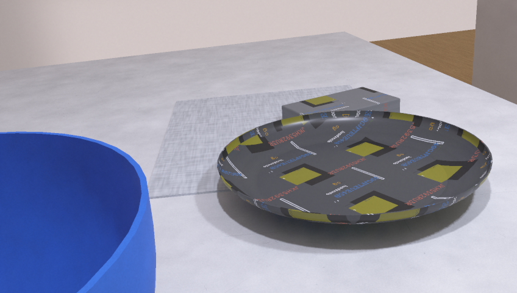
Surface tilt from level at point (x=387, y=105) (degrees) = 89
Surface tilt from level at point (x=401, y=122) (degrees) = 42
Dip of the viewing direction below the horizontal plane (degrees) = 21
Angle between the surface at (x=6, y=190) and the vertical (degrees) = 9
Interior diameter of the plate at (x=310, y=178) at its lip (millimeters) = 215
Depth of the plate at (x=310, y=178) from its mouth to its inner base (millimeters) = 21
